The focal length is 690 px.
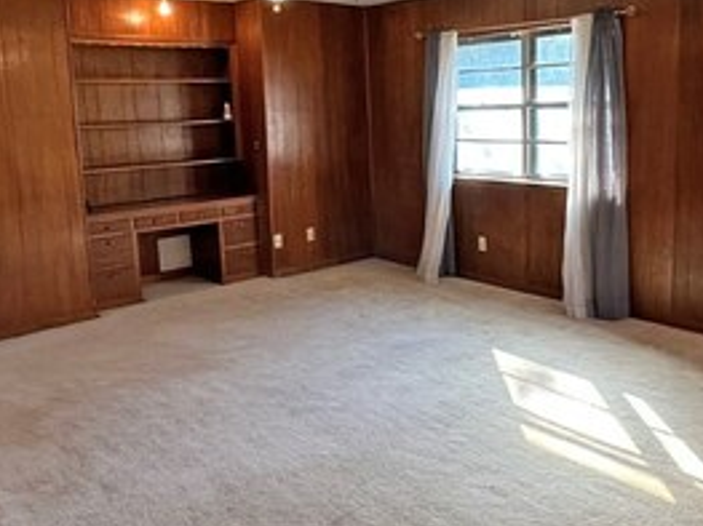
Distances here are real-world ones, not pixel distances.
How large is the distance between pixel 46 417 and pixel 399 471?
73.3 inches

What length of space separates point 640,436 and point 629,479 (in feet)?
1.24

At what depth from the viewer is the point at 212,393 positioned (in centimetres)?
383

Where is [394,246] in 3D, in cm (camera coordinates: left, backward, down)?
(-44, -661, -18)

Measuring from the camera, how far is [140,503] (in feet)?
9.38

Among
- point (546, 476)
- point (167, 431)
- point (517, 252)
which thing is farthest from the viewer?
point (517, 252)

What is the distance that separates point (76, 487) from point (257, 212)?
11.5 ft

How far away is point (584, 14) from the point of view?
4488 millimetres

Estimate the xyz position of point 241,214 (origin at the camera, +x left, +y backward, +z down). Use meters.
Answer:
(0.92, -6.17, -0.45)

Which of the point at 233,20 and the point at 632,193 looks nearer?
the point at 632,193

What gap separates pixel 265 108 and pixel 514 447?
3.86m

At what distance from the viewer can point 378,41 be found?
628 cm

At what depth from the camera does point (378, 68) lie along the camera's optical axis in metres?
6.35

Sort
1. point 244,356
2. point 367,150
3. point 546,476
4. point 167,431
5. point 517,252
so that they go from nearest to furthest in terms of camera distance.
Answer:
point 546,476
point 167,431
point 244,356
point 517,252
point 367,150

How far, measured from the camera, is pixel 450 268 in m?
5.97

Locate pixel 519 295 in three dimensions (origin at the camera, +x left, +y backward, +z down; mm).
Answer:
(-1341, -5365, 234)

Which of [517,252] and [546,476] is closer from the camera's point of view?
[546,476]

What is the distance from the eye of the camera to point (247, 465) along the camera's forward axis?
307 centimetres

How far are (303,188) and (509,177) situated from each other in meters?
1.88

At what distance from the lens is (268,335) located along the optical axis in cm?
474

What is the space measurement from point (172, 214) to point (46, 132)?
1.20 meters

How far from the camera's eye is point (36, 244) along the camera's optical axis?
5062 millimetres

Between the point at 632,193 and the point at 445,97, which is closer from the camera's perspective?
the point at 632,193
